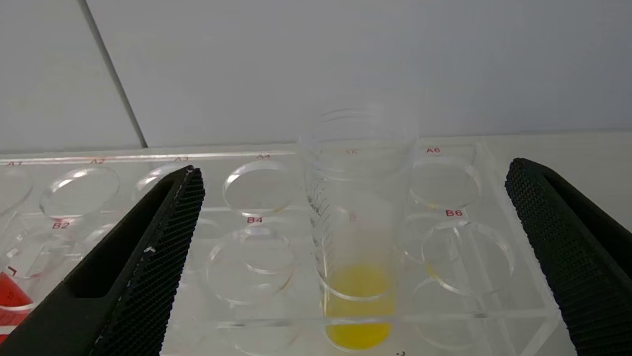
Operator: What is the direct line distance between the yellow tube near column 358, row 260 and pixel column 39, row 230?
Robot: 17.8 centimetres
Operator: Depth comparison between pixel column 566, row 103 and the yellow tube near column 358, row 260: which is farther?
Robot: Pixel column 566, row 103
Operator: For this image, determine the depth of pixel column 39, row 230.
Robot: 21.8 centimetres
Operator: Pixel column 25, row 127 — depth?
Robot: 29.0 centimetres
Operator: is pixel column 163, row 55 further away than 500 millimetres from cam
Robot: No
